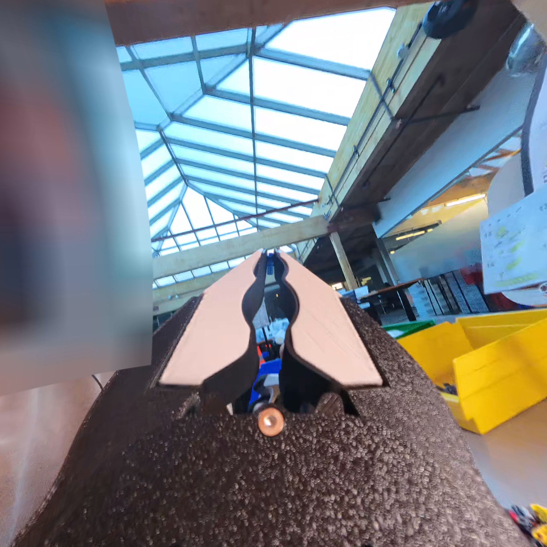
Along the optical axis, what's the offset from the spot at (x=404, y=98) to the spot at (x=454, y=218), in m? 1.31
How far away from the viewer does the spot at (x=396, y=87) sit, in m? 3.04
Does the spot at (x=436, y=111) appear deeper in the image than the spot at (x=223, y=319)? (yes/no) yes
